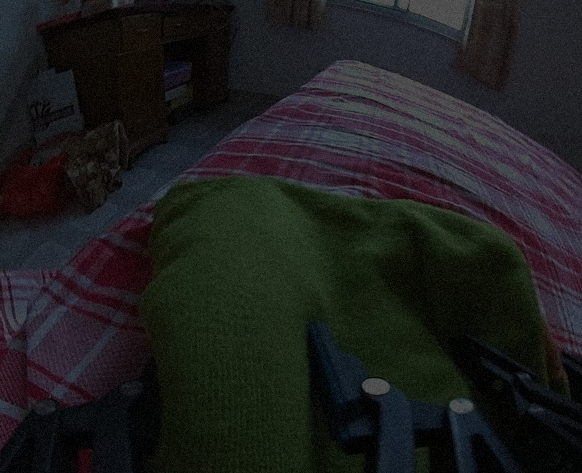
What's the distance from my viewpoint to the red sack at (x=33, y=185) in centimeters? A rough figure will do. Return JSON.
{"answer_cm": 86}
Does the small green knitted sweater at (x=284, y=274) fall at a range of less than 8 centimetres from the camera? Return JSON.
{"answer": false}
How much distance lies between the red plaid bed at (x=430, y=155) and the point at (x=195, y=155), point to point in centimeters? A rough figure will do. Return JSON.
{"answer_cm": 124}
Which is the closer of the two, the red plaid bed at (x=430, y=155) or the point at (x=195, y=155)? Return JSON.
{"answer": "red plaid bed at (x=430, y=155)"}
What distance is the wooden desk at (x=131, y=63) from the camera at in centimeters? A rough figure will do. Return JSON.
{"answer_cm": 98}
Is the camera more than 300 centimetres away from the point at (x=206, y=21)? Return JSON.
{"answer": false}
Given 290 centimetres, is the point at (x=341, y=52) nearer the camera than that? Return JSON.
{"answer": true}
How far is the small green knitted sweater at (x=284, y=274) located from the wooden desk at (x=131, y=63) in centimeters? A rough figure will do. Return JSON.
{"answer_cm": 132}
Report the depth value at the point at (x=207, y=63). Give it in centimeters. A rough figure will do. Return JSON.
{"answer_cm": 157}
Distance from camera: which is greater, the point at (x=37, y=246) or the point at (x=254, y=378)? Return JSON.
{"answer": "point at (x=37, y=246)"}
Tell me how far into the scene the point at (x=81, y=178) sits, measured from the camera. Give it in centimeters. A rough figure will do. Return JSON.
{"answer_cm": 94}
